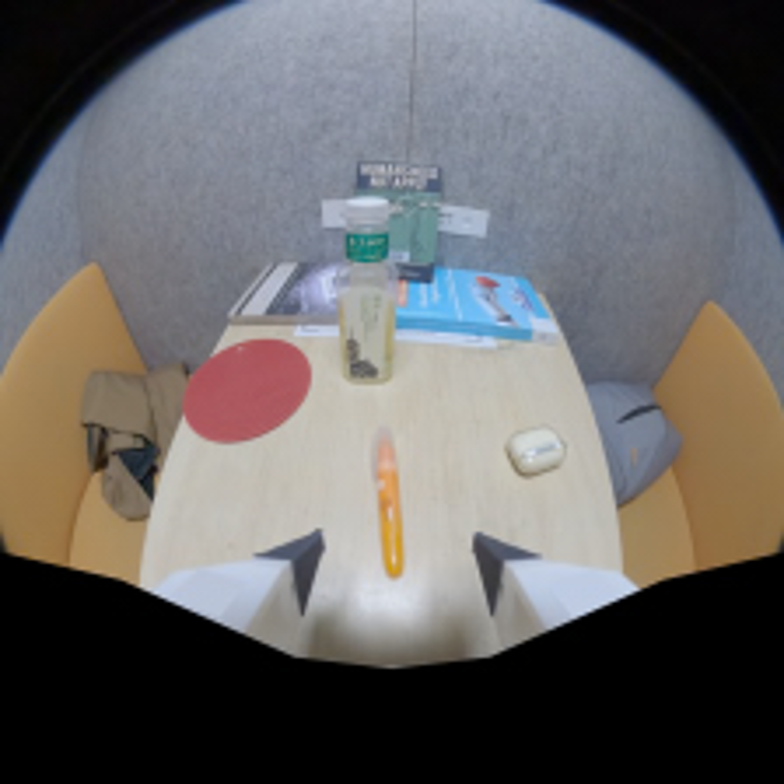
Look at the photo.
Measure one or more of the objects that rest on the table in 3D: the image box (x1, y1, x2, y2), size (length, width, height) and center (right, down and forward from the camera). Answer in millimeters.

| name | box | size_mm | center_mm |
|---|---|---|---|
| orange pen | [374, 427, 402, 578] | [128, 18, 22] | [-4, 92, 246] |
| white earbud case | [508, 427, 567, 476] | [58, 43, 26] | [144, 61, 281] |

